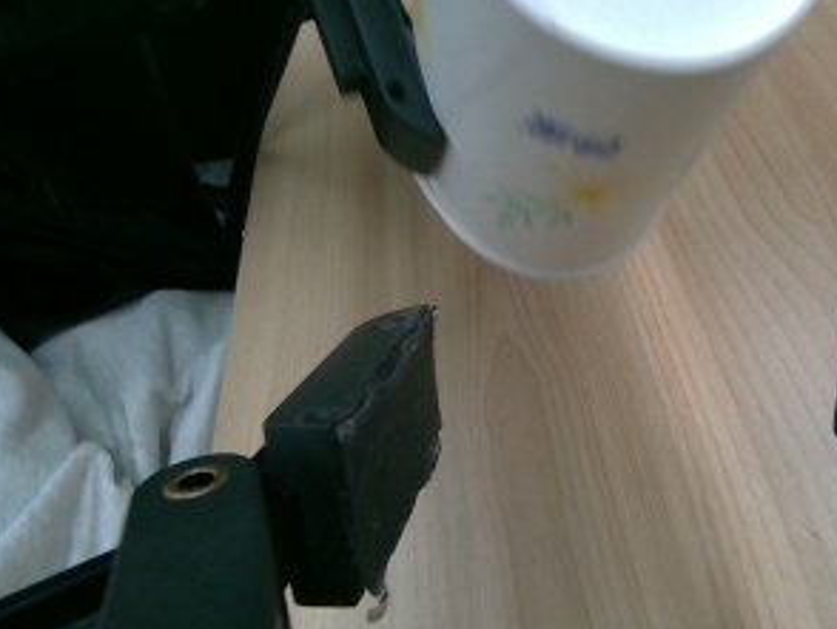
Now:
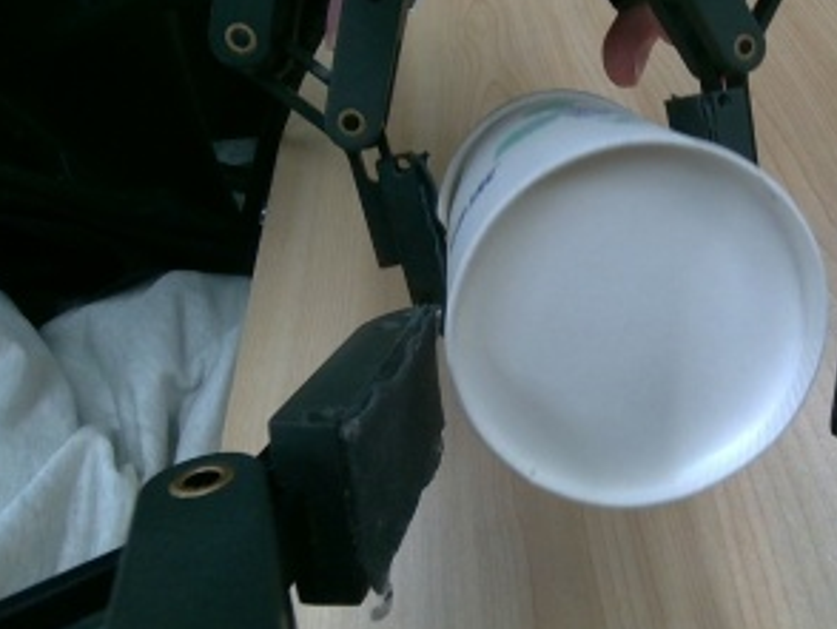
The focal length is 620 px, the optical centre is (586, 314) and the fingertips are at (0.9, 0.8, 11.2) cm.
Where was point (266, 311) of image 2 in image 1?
[249, 324]
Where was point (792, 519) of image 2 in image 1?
[759, 490]
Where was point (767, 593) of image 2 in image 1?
[737, 562]
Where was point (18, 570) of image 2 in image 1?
[27, 580]
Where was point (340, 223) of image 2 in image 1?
[318, 232]
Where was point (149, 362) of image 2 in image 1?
[138, 380]
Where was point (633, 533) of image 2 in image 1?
[608, 513]
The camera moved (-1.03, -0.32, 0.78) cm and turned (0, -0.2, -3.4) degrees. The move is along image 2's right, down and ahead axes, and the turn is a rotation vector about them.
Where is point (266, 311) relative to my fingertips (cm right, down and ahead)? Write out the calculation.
Same point in image 1: (249, 324)
Lens distortion: small
Corrected for the turn = (249, 324) rotated by (0, 0.2, 3.4) degrees = (252, 304)
Disparity in x = 252 - 266 = -14 px
Pixels from centre = 252 - 586 = -334 px
Depth = (focal length × move right - pixels from centre × move ahead) / disparity = (620 × (-1.03) - (-334) × 0.78) / (-14) = (-638.6 - (-260.52)) / (-14) = -378.08 / (-14) = 27.0 cm
Right of the camera = (x - centre x) × depth / focal length = (266 - 586) × 27.0 / 620 = -13.9 cm
Down from the camera = (y - centre y) × depth / focal length = (311 - 314) × 27.0 / 620 = -0.1 cm
From the fingertips = (right, down, depth) - fingertips = (-13.9, -0.1, 27.0) - (0.9, 0.8, 11.2) = (-14.8, -0.9, 15.8) cm
Between the fingers? no
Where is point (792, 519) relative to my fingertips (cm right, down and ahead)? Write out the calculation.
Same point in image 1: (759, 490)
Lens distortion: small
Corrected for the turn = (759, 490) rotated by (0, 0.2, 3.4) degrees = (751, 500)
Disparity in x = 751 - 792 = -41 px
Pixels from centre = 751 - 586 = 165 px
Depth = (focal length × move right - pixels from centre × move ahead) / disparity = (620 × (-1.03) - 165 × 0.78) / (-41) = (-638.6 - 128.7) / (-41) = -767.3 / (-41) = 18.7 cm
Right of the camera = (x - centre x) × depth / focal length = (792 - 586) × 18.7 / 620 = 6.2 cm
Down from the camera = (y - centre y) × depth / focal length = (519 - 314) × 18.7 / 620 = 6.2 cm
From the fingertips = (right, down, depth) - fingertips = (6.2, 6.2, 18.7) - (0.9, 0.8, 11.2) = (5.3, 5.4, 7.5) cm
Between the fingers? no
